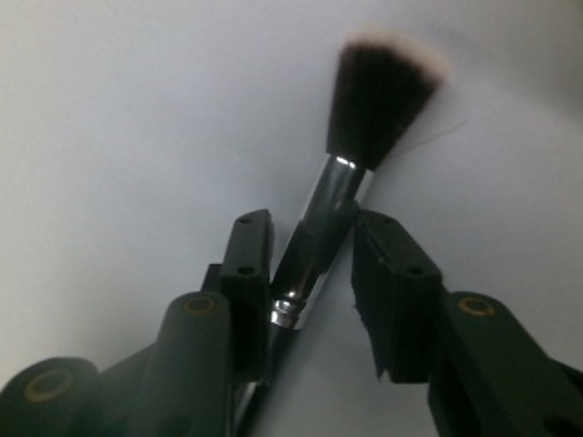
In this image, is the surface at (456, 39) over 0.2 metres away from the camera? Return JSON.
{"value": false}
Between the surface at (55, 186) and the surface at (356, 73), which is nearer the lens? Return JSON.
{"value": "surface at (356, 73)"}
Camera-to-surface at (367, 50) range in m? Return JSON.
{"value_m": 0.091}
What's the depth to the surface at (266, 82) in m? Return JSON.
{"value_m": 0.109}
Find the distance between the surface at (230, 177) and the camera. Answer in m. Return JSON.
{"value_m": 0.113}
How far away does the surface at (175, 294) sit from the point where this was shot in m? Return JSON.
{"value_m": 0.120}
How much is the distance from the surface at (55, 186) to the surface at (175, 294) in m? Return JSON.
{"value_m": 0.053}
